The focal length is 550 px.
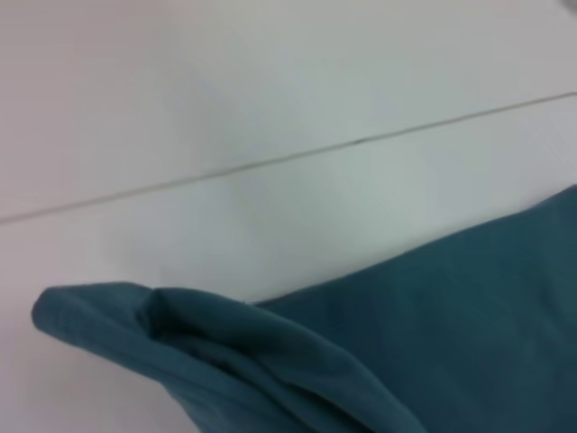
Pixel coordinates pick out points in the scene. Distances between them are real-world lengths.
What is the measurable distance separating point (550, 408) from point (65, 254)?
324mm

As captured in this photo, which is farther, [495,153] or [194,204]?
[495,153]

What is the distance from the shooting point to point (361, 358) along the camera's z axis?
13.64 inches

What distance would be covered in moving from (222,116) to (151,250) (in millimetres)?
148

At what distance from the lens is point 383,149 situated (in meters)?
0.483

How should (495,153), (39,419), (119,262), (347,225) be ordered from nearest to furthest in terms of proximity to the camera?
1. (39,419)
2. (119,262)
3. (347,225)
4. (495,153)

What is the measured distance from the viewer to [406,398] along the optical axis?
337 millimetres

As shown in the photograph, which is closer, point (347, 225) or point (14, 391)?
point (14, 391)

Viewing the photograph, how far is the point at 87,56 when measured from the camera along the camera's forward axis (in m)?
0.463

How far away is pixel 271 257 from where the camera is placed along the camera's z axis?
38.0 cm

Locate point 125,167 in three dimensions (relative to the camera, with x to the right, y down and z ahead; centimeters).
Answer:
(-11.3, -3.8, 39.8)

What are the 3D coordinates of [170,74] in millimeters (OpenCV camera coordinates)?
(-96, -125, 475)

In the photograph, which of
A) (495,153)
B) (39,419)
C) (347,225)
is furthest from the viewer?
(495,153)

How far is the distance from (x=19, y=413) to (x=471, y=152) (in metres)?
0.417

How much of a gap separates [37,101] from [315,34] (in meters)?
0.287

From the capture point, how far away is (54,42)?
46.3 cm

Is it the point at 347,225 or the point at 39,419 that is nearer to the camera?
the point at 39,419

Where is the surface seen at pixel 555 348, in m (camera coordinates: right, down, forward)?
(0.192, 0.091, 0.390)

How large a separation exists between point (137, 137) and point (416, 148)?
0.798ft

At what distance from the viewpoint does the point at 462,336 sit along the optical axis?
0.377 meters

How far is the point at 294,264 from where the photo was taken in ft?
1.249

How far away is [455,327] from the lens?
38.0 cm

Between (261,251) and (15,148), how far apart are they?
7.25 inches
